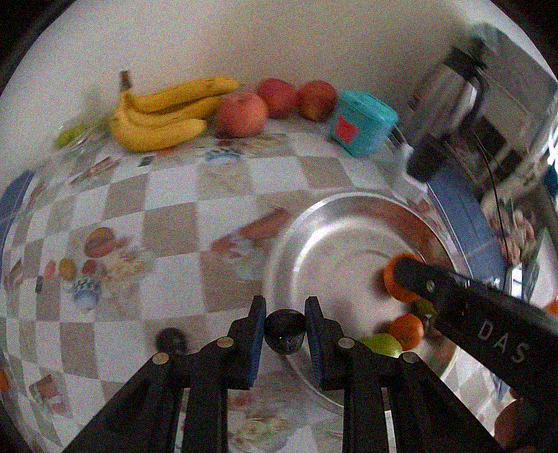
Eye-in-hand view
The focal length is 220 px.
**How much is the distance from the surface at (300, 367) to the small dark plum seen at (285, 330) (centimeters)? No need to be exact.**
6

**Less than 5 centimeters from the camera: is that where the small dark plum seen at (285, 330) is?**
No

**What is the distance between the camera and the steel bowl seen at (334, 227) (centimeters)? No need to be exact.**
23

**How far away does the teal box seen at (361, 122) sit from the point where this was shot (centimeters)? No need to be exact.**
25

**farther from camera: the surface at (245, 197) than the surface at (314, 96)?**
No

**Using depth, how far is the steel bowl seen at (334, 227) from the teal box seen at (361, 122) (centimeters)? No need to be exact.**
16

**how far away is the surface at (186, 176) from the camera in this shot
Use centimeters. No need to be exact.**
24

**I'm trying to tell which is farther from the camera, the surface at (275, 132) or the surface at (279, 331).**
surface at (275, 132)

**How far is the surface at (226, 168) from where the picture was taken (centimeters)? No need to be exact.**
25

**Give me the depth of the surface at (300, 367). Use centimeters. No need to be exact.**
14

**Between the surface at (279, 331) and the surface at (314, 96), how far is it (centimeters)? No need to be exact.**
36

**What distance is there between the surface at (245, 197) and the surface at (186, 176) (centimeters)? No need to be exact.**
8

